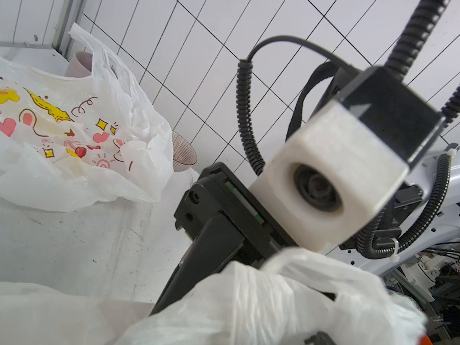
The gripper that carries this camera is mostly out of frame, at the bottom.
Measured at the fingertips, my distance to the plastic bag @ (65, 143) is 16in.
